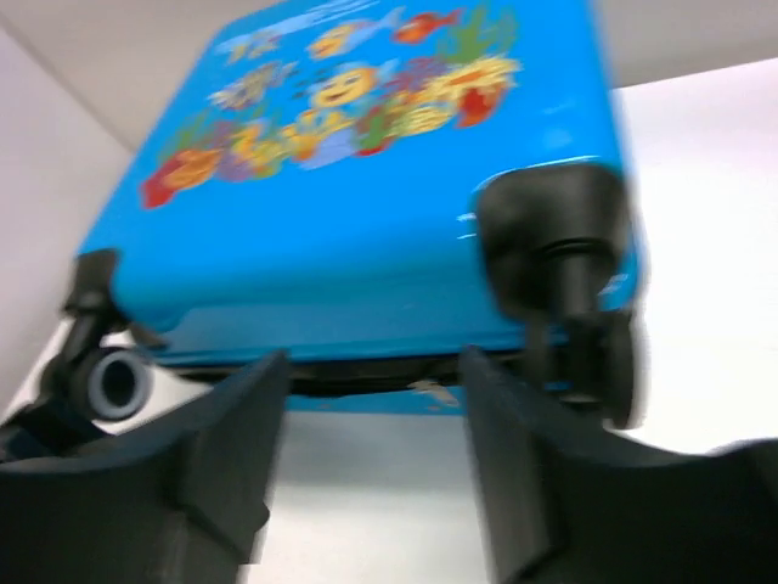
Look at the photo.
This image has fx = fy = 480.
Along the approach direction, how far must the gripper still advance to reach the wheel located at x=112, y=380?
(A) 6 cm
(B) 9 cm
Answer:
(B)
Camera view: the luggage located at x=296, y=212 left or right of the gripper?
(A) right
(B) left
Answer:
(B)
The gripper needs to line up with the wheel located at x=112, y=380; what side-to-side move does that take?
(A) 19 cm right
(B) 19 cm left
Answer:
(B)
